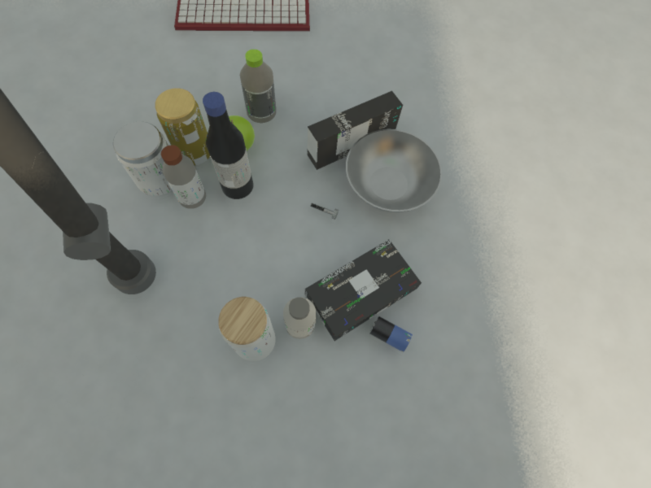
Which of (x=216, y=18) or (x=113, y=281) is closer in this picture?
(x=113, y=281)

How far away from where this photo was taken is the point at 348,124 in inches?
30.09

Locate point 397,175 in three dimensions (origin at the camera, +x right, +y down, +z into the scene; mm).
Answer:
(140, -133, 829)

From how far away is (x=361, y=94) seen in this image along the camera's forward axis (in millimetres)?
909

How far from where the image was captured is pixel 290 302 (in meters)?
0.61

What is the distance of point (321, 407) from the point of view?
662mm

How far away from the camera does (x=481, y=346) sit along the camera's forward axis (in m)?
0.71

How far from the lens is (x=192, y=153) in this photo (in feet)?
2.56

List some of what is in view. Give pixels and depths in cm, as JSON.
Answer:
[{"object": "box", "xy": [361, 289], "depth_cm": 70.3}, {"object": "jar", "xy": [183, 124], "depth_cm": 71.2}, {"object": "bottle", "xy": [227, 149], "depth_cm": 66.3}]

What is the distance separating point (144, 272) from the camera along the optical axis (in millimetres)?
698

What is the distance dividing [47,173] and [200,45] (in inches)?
24.99

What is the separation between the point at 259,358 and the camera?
2.172 ft

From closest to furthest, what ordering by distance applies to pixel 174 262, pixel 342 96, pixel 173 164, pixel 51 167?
pixel 51 167, pixel 173 164, pixel 174 262, pixel 342 96

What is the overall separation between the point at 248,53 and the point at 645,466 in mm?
921

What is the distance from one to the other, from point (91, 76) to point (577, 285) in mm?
1041

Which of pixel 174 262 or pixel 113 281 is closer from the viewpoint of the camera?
pixel 113 281

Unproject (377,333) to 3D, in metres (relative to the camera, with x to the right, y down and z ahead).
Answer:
(0.084, 0.142, 0.683)

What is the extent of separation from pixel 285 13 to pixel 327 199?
1.574 ft
